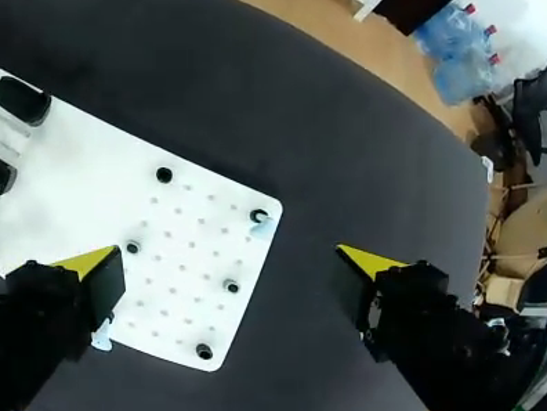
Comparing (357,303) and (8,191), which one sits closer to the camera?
(357,303)

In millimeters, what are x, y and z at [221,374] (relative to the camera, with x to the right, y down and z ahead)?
(-39, 150, 222)

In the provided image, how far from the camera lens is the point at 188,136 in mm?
227

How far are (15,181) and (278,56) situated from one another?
271mm

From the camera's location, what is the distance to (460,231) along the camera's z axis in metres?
0.35

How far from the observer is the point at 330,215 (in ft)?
0.88

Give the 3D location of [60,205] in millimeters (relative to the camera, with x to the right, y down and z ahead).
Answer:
(-159, 8, 179)

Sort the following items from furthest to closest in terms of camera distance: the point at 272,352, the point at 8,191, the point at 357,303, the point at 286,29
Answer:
the point at 286,29, the point at 272,352, the point at 8,191, the point at 357,303

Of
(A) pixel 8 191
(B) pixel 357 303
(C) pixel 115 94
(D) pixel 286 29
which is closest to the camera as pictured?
(B) pixel 357 303

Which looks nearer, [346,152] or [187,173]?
[187,173]

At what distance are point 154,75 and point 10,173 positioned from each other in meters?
0.15

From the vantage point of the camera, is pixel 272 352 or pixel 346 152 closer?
pixel 272 352

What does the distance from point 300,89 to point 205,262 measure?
18.4cm

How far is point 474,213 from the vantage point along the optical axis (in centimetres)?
37.1

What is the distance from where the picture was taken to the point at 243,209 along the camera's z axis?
233 millimetres

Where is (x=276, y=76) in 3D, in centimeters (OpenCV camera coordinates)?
(0.5, -12.3, 26.2)

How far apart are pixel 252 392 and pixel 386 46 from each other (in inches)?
67.18

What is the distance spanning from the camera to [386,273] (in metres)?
0.09

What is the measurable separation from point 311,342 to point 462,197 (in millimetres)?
285

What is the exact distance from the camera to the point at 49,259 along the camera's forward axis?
0.17 meters

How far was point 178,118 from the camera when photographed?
225 mm

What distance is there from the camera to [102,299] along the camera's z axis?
0.283ft

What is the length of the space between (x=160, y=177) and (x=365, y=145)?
20.4 centimetres
